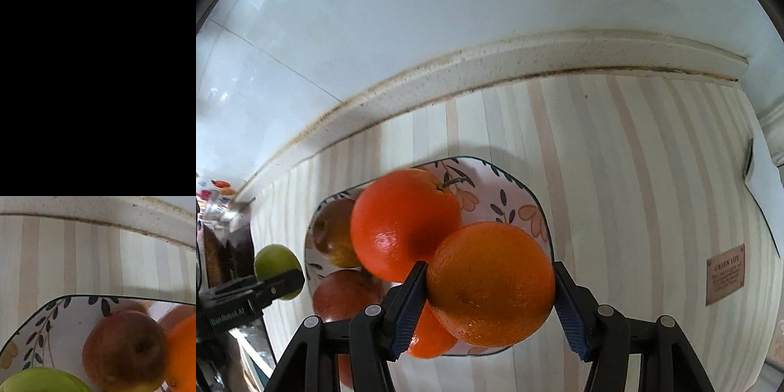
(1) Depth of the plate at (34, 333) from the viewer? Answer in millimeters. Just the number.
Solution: 153
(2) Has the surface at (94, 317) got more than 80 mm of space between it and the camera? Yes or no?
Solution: Yes
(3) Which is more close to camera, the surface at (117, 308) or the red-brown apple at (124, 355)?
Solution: red-brown apple at (124, 355)
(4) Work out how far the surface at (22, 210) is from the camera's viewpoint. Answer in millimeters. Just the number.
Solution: 192
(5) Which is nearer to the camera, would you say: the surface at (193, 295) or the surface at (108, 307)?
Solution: surface at (108, 307)
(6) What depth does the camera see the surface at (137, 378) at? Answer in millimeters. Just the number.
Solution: 131
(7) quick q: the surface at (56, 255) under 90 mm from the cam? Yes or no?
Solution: No
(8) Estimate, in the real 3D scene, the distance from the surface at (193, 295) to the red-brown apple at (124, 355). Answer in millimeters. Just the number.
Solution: 160
